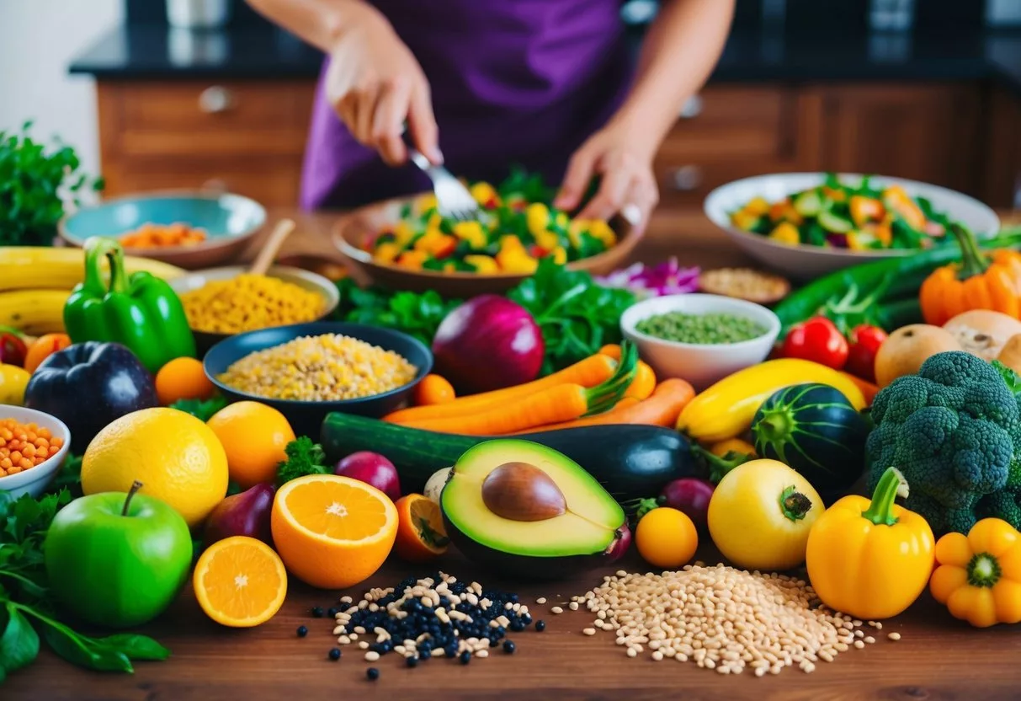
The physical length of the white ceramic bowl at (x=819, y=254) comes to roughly 0.25 m.
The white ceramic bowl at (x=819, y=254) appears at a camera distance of 1.48 m.
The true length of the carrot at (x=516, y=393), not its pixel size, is 0.17 m.
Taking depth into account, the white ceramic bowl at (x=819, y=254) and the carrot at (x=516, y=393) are 0.35 m apart.
